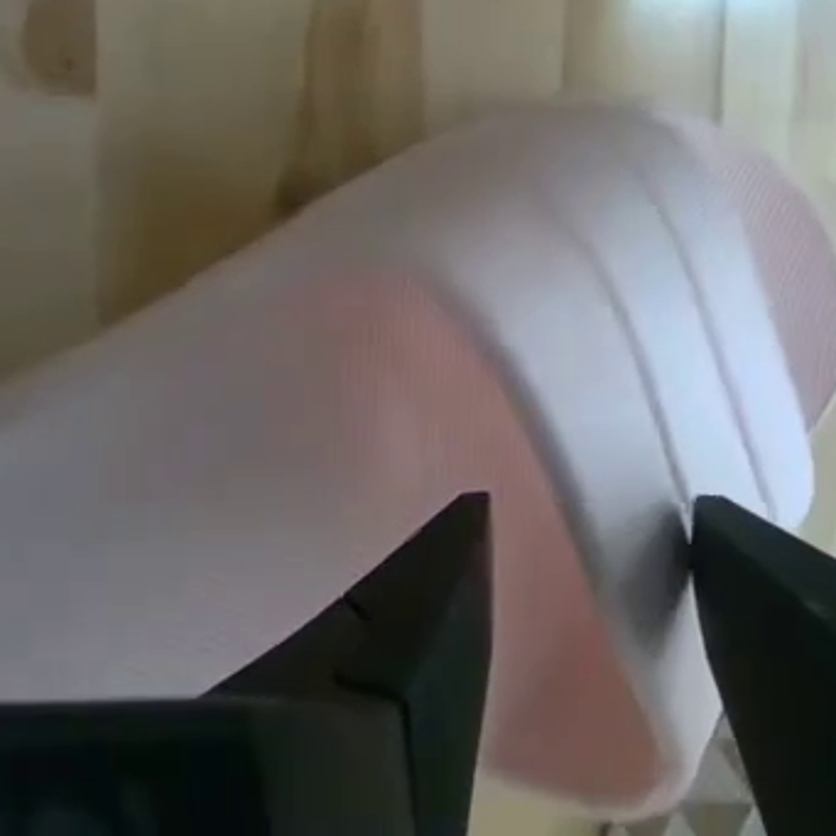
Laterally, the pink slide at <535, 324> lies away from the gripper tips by 10mm left.
